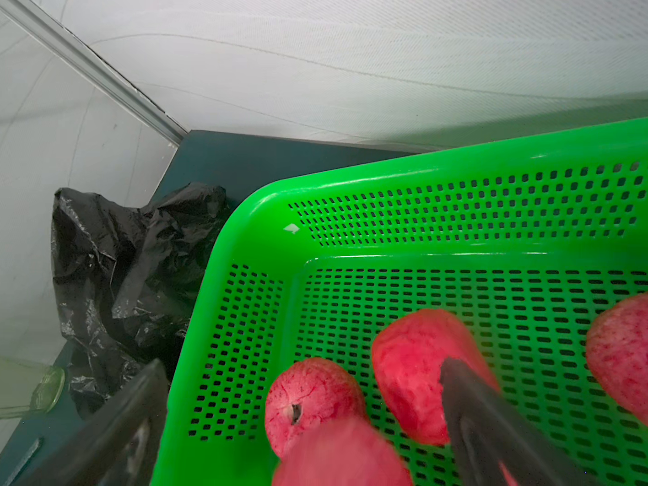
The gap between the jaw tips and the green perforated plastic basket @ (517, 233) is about twenty-two centimetres.
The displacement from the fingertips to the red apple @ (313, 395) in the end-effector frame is one centimetre right, eleven centimetres down and seven centimetres forward.
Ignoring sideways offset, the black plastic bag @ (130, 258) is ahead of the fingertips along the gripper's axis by eighteen centimetres.
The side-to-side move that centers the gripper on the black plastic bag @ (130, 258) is fifteen centimetres left.
